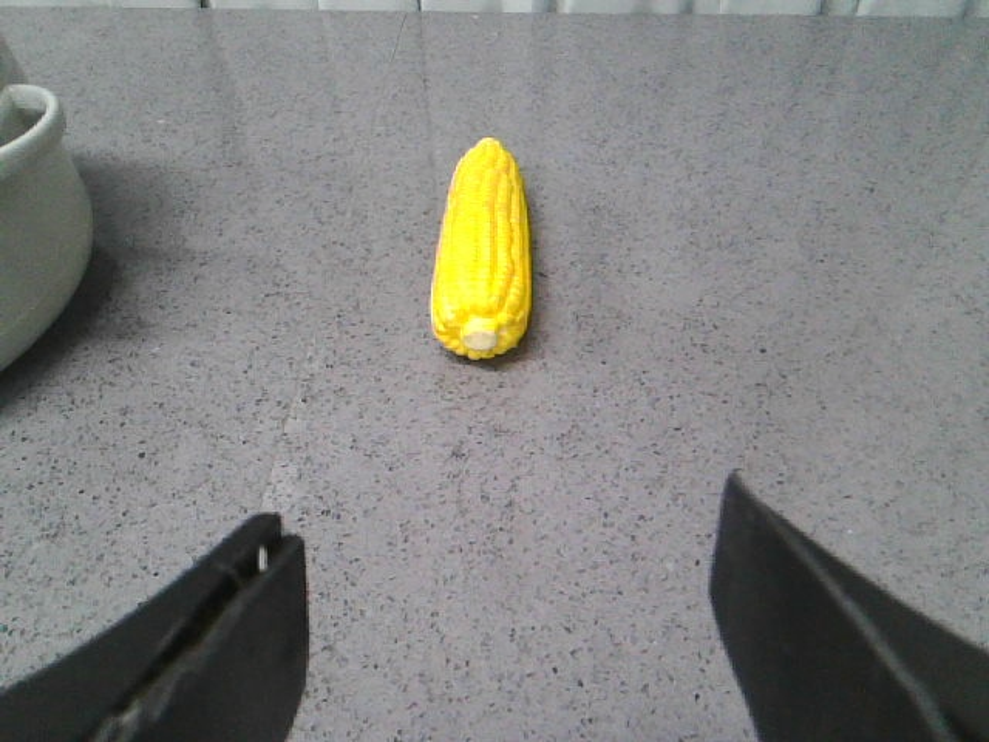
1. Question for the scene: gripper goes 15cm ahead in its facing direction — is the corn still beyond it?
yes
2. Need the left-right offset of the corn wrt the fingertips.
left: 0.8cm
